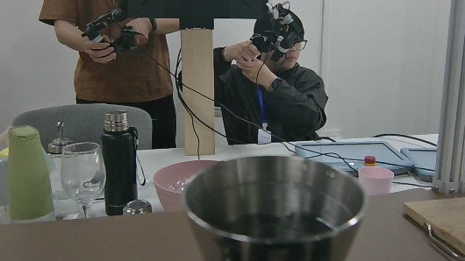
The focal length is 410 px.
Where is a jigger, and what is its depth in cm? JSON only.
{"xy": [275, 220], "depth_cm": 15.7}
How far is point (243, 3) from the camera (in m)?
1.228
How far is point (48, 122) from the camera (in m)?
1.334
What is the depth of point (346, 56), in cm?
278.1
